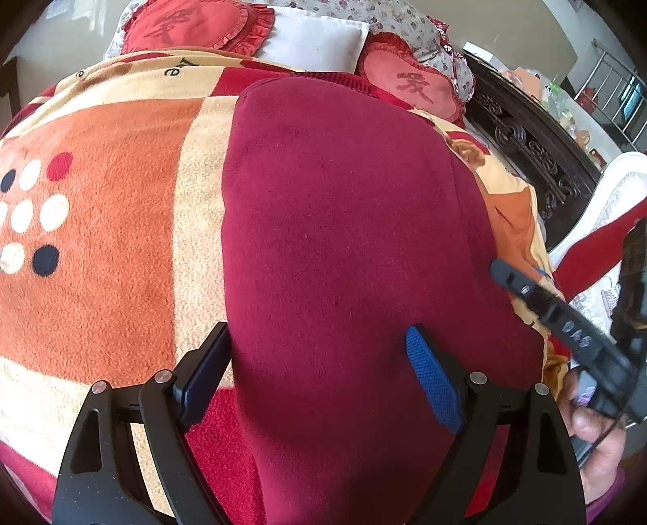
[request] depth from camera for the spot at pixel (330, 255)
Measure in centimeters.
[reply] The spot at pixel (330, 255) sits about 11.6 cm away.
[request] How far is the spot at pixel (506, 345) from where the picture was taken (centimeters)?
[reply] Around 13.5 cm.
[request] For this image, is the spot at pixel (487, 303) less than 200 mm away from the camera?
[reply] yes
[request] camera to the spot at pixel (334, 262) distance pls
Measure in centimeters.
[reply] Close to 11.5 cm.
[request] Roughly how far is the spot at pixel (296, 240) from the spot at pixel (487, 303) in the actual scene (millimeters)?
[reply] Somewhere around 136 mm.
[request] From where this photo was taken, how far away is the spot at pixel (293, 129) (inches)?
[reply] Its depth is about 5.1 in.
